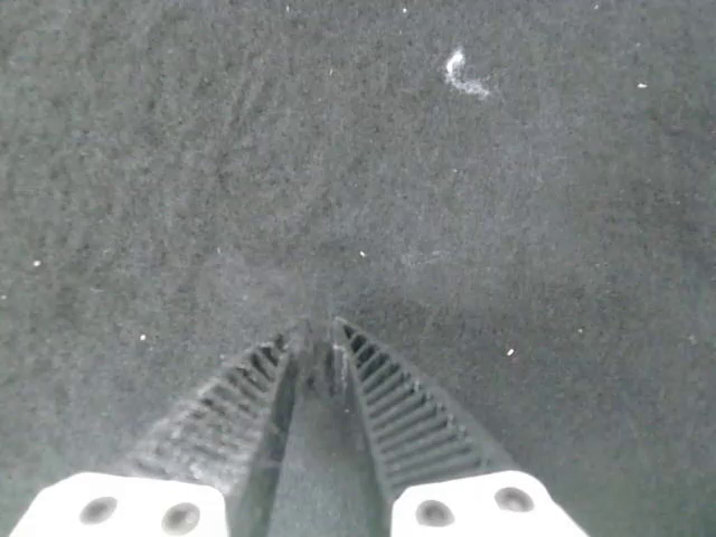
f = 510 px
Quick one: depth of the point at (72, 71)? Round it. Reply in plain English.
Measured from the camera, the point at (72, 71) is 0.14 m away.

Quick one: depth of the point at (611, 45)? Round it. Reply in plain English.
Measured from the camera, the point at (611, 45) is 0.14 m away.

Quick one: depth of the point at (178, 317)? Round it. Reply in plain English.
Measured from the camera, the point at (178, 317) is 0.14 m away.

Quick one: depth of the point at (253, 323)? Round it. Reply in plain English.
Measured from the camera, the point at (253, 323) is 0.14 m away.

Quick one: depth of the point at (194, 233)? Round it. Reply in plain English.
Measured from the camera, the point at (194, 233) is 0.14 m away.

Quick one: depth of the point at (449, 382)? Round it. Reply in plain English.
Measured from the camera, the point at (449, 382) is 0.14 m away.

